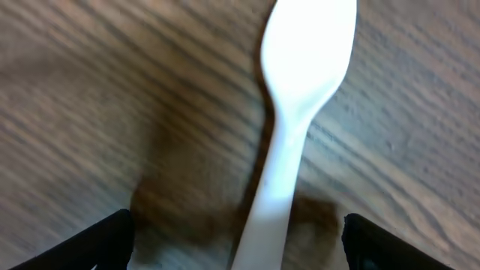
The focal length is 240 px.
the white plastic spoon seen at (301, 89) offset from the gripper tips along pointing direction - 2 centimetres
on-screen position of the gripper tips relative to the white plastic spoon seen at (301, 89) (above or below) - below
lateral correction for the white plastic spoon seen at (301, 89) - right
